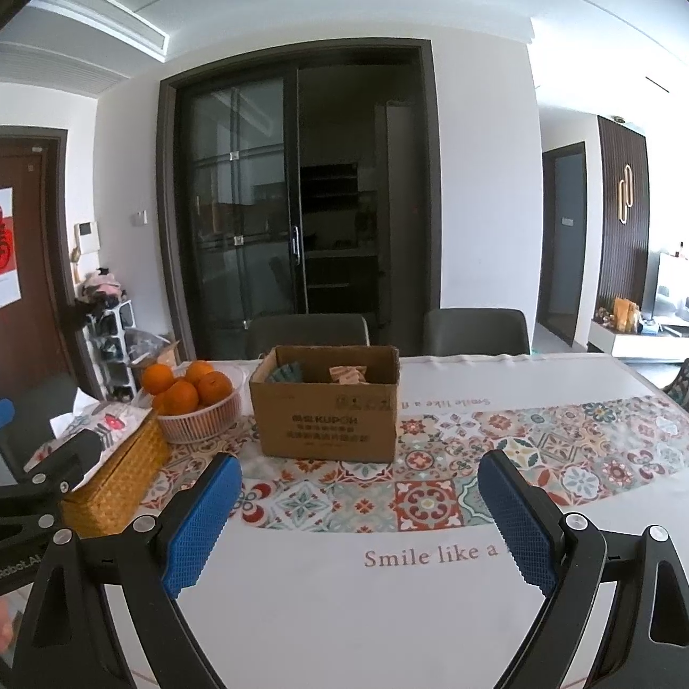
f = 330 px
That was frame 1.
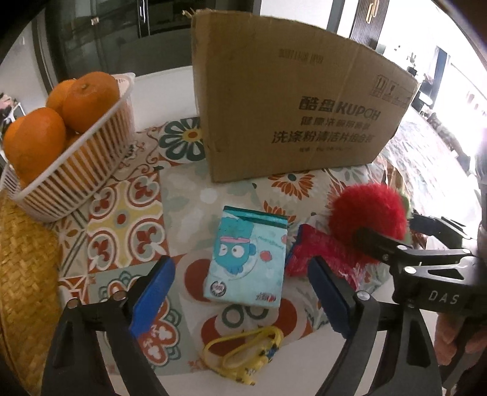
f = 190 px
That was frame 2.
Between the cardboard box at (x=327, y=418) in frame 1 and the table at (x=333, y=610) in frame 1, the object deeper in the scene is the cardboard box.
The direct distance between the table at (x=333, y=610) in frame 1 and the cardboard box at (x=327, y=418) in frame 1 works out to 283 mm.
